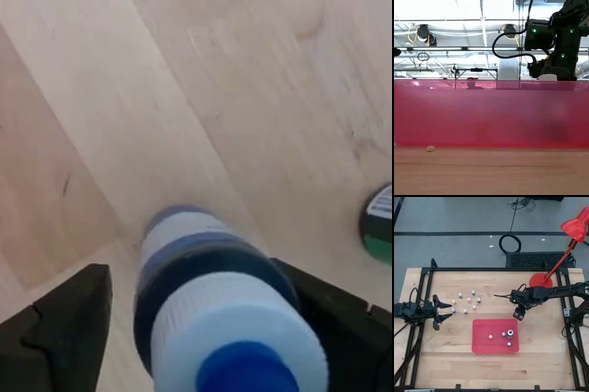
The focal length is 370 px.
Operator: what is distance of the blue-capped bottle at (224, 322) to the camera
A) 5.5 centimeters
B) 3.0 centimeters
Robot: A) 5.5 centimeters
